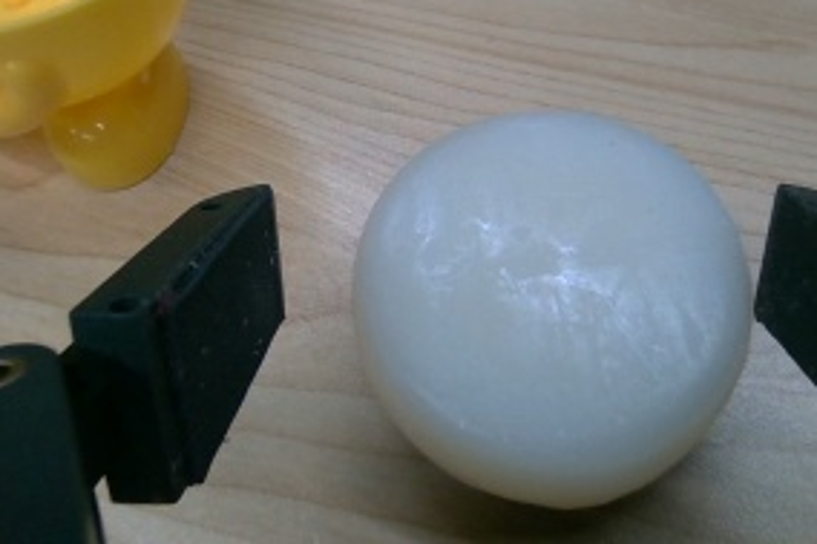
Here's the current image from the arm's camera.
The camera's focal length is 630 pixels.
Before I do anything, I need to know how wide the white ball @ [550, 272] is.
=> I'd say 6.1 cm.
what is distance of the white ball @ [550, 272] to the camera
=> I'd say 9.6 cm.
